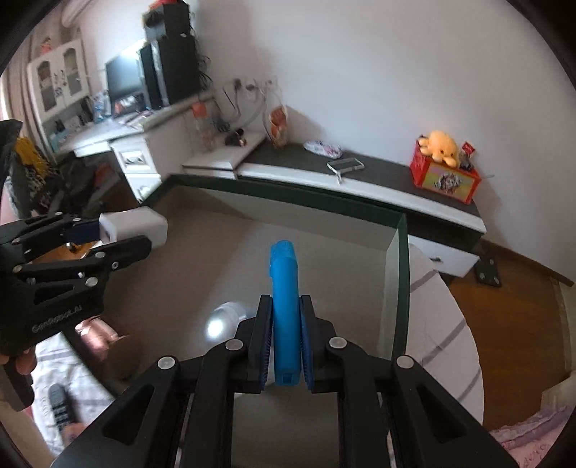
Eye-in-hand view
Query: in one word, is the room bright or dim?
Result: bright
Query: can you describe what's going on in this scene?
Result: a black gripper reaches in over a large open container with a dark rim, and a slim blue item stands out near the middle. behind it there's a pale wall with a low white and dark ledge holding a few small things, including a red box with something orange on top. on the left there's a desk area with dark equipment, and a wooden floor shows on the right.
Query: Is the camera closer to the box near (x=401, y=252) than to the spot at pixel (x=357, y=413)? Write 1 for yes and 0 for no.
Result: 0
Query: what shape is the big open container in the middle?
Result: rectangular with rounded corners
Query: Let me know the depth of the spot near (x=284, y=288). In centimetres, please. Roughly is fine. Digits only.
Result: 11
Query: Work out how far the box near (x=401, y=252) is from the spot near (x=284, y=288). In centimetres, please. Roughly is fine. Digits only.
Result: 12
